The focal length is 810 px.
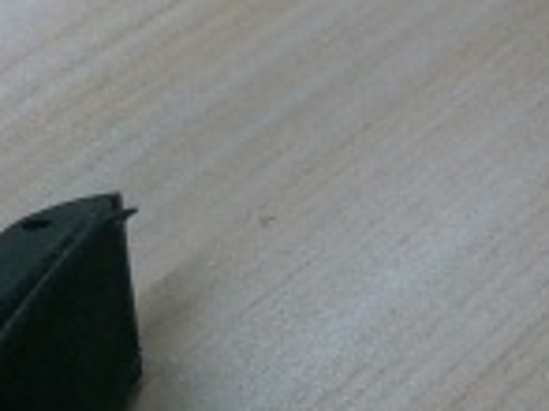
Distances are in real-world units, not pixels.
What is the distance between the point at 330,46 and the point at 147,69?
2.8 cm

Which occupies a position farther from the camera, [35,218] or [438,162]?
[438,162]

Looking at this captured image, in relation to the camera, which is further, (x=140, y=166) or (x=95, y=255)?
(x=140, y=166)

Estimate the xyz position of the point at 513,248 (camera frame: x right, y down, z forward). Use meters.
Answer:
(0.033, 0.006, 0.108)

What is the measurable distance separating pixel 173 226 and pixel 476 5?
59 millimetres

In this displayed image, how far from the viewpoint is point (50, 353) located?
0.247ft

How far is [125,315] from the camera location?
0.090 m

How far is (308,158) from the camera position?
11.8 centimetres

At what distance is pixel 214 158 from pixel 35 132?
0.027 m

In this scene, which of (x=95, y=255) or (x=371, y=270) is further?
(x=371, y=270)

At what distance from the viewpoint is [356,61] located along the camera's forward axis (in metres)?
0.125

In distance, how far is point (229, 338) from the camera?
10.8 cm

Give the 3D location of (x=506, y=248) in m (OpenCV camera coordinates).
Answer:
(0.032, 0.006, 0.108)

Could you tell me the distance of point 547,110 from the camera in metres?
0.117

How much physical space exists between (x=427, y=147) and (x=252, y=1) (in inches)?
1.54

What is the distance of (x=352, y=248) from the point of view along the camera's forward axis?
111 mm

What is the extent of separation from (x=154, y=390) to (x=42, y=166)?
1.51 inches

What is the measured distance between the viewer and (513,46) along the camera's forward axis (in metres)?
0.122

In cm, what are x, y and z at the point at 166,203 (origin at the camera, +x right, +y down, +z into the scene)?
(-1.5, 0.0, 11.8)

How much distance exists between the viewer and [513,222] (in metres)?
0.109
